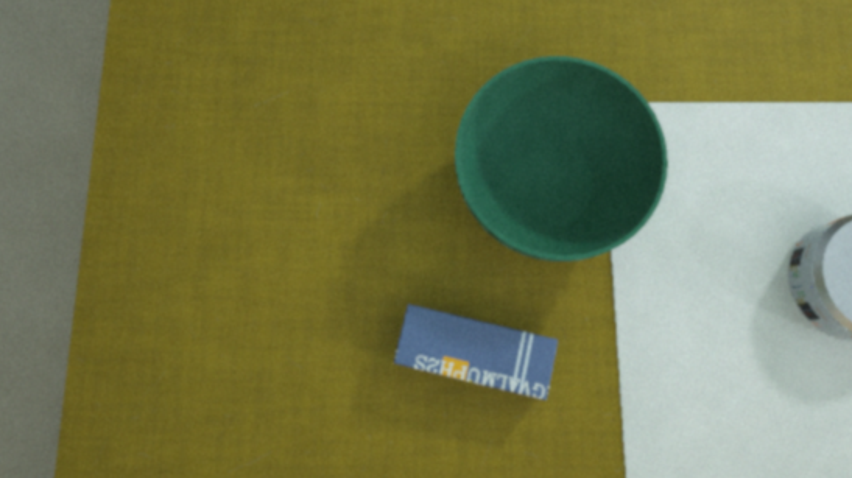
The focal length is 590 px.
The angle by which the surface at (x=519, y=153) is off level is 0°.
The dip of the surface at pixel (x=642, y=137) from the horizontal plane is 78°.
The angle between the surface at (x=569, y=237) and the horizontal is 52°.
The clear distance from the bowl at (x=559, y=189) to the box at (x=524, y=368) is 1.9 inches.
